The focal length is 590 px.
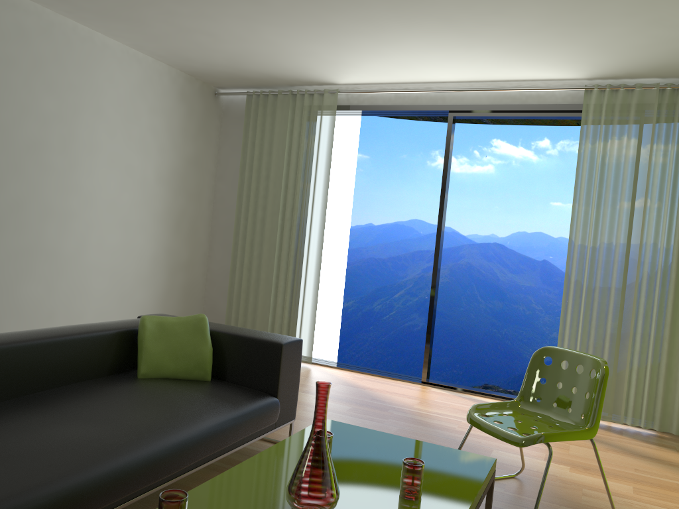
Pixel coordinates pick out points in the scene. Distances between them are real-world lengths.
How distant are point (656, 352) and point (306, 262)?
3.01 metres

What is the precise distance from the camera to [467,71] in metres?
4.66

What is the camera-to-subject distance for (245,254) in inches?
229

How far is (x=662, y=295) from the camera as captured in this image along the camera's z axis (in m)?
4.35

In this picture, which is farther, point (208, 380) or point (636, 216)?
point (636, 216)

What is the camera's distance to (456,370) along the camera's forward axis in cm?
1121

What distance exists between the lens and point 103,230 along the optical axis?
15.9ft

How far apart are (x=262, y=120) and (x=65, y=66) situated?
1.93 meters

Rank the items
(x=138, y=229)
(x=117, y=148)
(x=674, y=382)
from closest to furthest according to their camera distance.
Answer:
(x=674, y=382), (x=117, y=148), (x=138, y=229)

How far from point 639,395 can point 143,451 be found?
147 inches

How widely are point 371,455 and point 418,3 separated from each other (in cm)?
257

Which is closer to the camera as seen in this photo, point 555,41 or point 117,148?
point 555,41

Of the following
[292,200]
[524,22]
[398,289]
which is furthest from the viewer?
[398,289]

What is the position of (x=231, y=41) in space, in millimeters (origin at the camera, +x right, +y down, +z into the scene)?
(-831, -1633, 4505)

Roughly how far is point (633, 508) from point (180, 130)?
15.3 ft

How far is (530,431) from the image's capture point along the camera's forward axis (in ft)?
8.80

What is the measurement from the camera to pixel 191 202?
19.1 feet

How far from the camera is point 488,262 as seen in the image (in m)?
11.1

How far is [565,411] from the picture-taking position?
288cm

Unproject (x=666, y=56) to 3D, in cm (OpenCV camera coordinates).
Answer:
(219, -132, 393)

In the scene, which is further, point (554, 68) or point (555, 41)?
point (554, 68)

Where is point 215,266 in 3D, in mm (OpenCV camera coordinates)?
(-1288, 128, 6127)

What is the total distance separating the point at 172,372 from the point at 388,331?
8.59m
